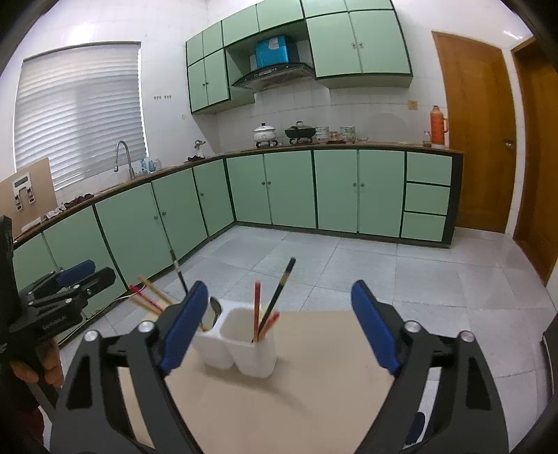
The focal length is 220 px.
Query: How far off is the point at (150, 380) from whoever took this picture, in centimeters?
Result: 5.1
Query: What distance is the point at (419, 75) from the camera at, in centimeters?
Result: 123.6
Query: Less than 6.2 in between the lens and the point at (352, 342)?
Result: nope
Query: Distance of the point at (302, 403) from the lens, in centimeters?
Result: 25.5
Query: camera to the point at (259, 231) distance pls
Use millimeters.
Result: 2115
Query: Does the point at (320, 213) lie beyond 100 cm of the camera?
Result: yep
